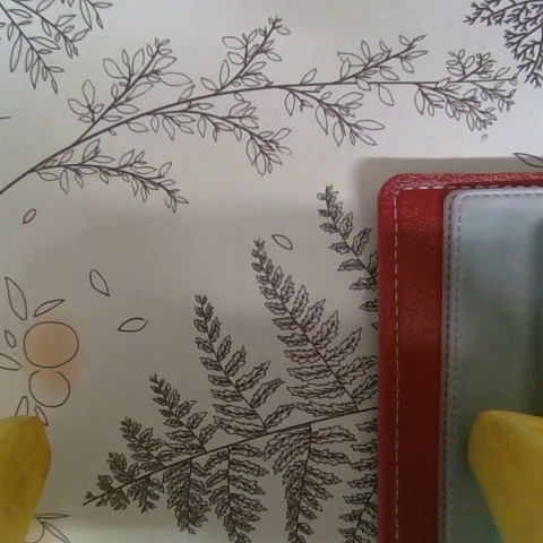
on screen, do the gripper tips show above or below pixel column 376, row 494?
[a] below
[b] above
b
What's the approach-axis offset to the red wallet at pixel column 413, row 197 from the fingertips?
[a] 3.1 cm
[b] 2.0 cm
b
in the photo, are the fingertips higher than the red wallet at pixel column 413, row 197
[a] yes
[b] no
b
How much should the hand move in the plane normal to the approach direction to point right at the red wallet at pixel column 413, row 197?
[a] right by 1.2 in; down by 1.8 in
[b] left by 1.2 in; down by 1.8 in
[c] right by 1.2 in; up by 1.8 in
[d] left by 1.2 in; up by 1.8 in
c
